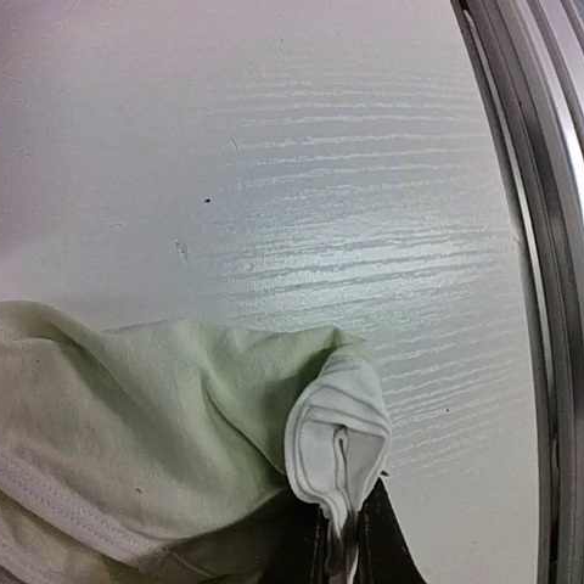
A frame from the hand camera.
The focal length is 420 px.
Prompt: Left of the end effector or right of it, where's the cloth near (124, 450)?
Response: Left

